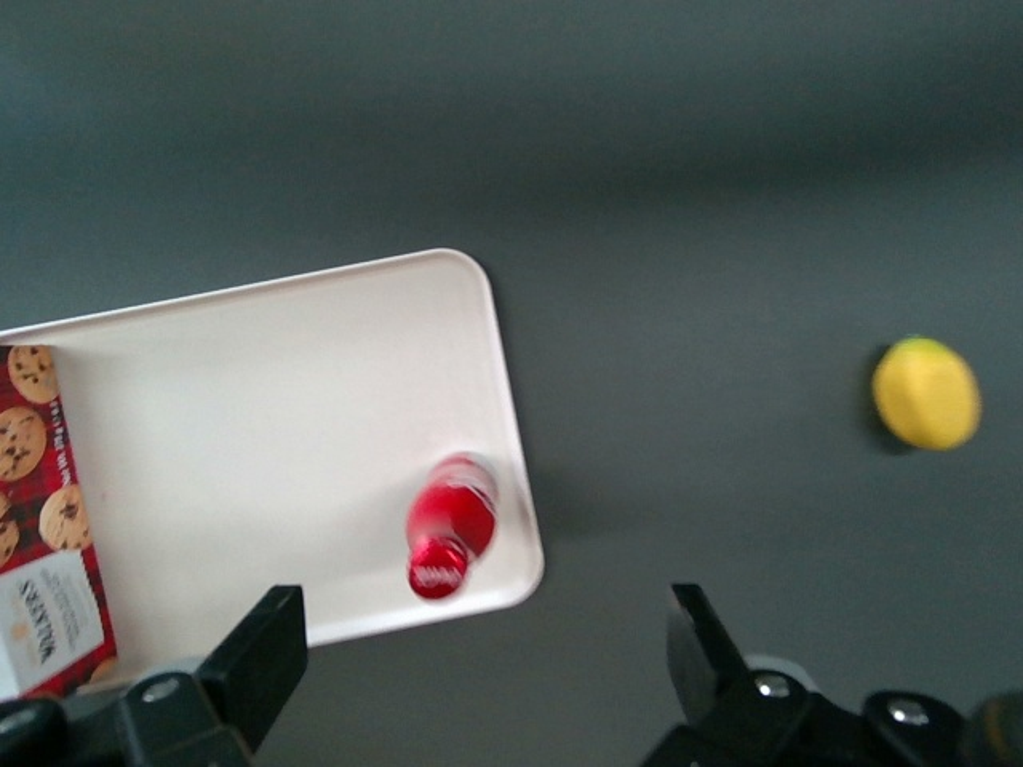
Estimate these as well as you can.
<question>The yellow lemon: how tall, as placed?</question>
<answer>46 mm</answer>
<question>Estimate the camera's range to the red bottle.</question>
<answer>329 mm</answer>
